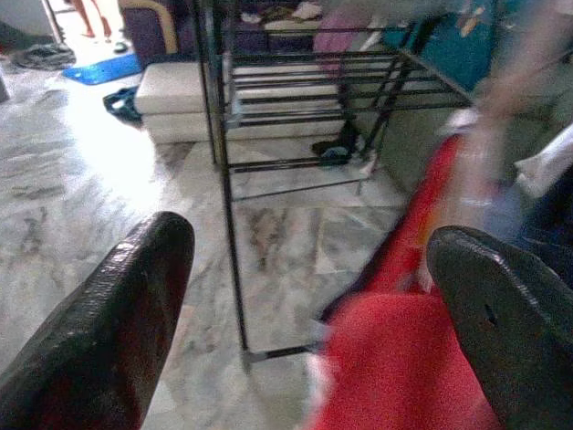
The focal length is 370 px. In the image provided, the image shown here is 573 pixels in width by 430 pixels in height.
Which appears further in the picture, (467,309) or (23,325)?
(23,325)

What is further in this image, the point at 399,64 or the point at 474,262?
the point at 399,64

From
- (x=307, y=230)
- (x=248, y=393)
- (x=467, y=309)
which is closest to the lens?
(x=467, y=309)

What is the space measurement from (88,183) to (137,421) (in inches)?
52.26

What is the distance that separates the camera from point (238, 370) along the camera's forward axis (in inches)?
31.00

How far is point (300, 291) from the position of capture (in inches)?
36.60

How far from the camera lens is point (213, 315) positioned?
0.878 m

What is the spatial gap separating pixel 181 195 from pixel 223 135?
59.5 cm

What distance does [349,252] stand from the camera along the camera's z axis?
1.031 meters

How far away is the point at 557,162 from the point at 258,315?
2.282 feet

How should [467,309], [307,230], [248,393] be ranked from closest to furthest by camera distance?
1. [467,309]
2. [248,393]
3. [307,230]

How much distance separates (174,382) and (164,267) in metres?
0.793

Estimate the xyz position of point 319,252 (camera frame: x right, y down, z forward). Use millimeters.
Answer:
(93, 105, 1027)

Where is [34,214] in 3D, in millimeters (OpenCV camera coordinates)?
(-765, -3, 1116)

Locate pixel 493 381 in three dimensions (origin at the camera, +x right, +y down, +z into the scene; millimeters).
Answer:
(42, 34, 73)

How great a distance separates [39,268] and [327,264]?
0.762 metres

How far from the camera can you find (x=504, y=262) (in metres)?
0.072

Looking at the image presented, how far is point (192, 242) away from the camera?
0.101 metres

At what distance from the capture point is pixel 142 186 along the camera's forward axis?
4.017 ft

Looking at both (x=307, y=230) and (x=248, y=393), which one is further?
(x=307, y=230)

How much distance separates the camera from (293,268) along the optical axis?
982mm

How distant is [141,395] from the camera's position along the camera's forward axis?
0.069m
